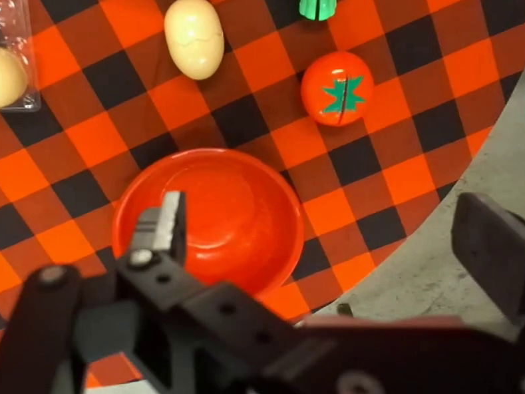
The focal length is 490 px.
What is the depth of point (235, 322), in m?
0.088
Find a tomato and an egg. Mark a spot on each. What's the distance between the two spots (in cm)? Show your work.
Tomato: pixel (336, 92), depth ≈ 38.5 cm
Egg: pixel (191, 20), depth ≈ 35.6 cm
Offset across the image ≈ 12.2 cm
Depth offset = 38.5 - 35.6 = 2.9 cm
Distance = √(offset across the image² + depth offset²) = √(12.2² + 2.9²) = 12.5 cm
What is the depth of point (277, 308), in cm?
51.1
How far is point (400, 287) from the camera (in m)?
1.527
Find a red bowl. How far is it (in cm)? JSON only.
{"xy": [244, 215], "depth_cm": 46.6}
